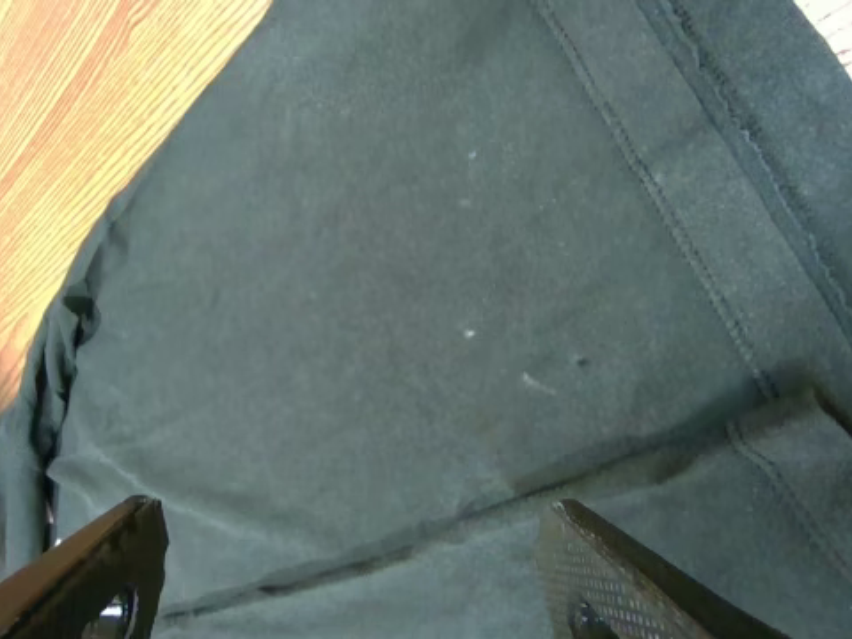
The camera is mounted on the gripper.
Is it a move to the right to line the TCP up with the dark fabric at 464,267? yes
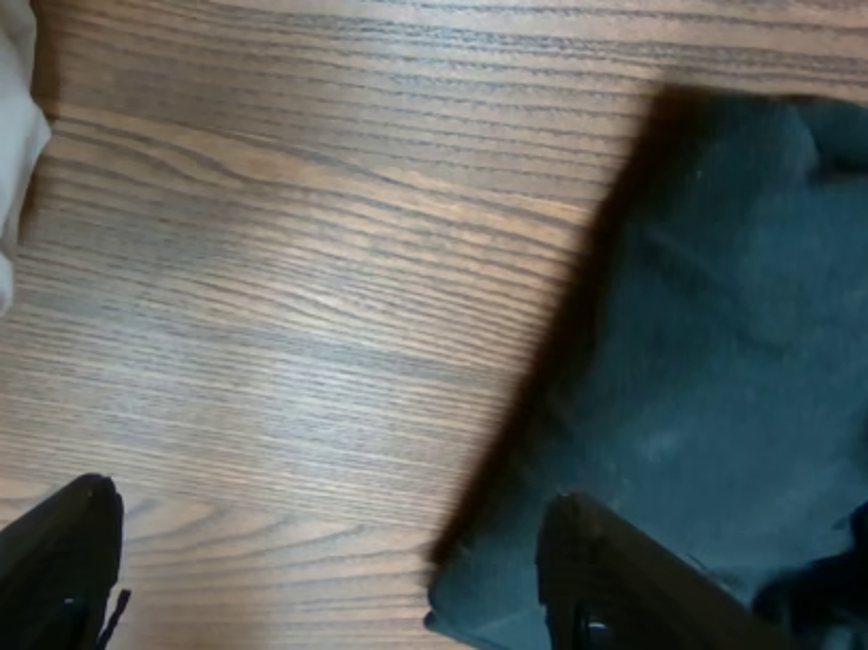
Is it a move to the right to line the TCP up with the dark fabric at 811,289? yes
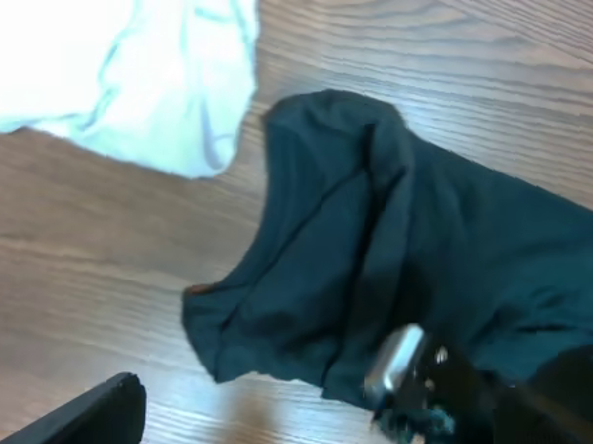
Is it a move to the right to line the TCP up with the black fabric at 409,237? yes
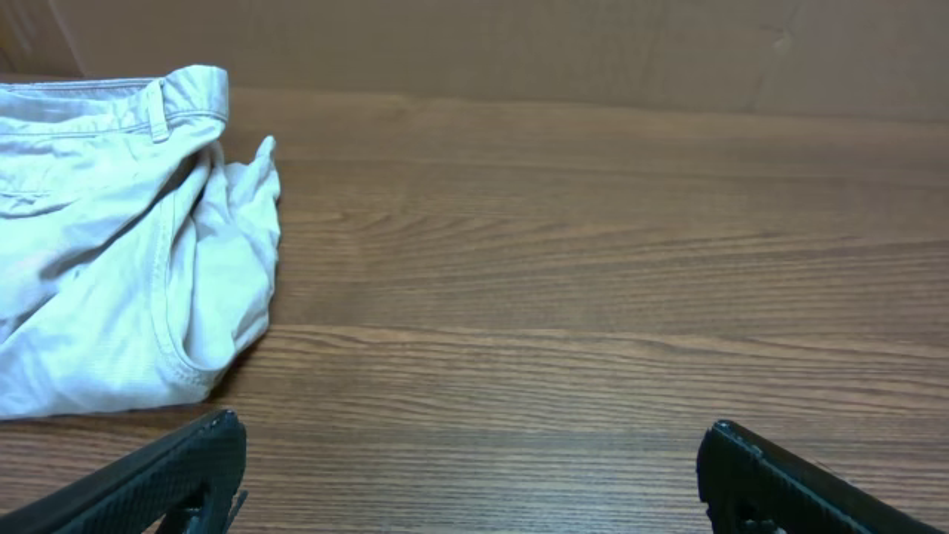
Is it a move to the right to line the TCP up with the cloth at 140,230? no
